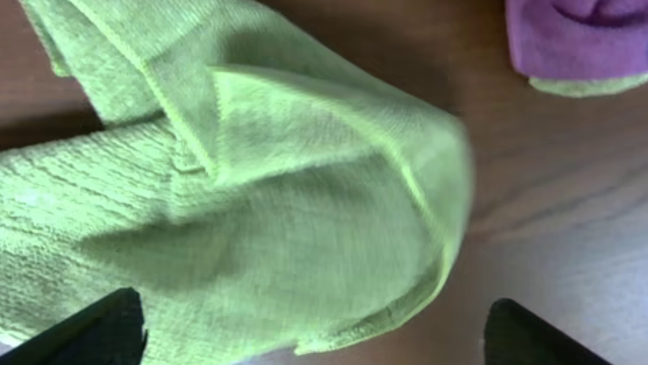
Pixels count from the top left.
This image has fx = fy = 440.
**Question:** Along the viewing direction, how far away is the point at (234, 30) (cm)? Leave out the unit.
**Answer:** 20.2

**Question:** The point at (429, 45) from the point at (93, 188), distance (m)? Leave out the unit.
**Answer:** 0.193

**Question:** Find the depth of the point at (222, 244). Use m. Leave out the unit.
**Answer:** 0.224

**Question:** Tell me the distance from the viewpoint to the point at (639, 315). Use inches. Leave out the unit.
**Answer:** 13.2

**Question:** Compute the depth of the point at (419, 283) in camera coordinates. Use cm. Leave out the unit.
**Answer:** 25.7

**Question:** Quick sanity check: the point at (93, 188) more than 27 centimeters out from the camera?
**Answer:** no

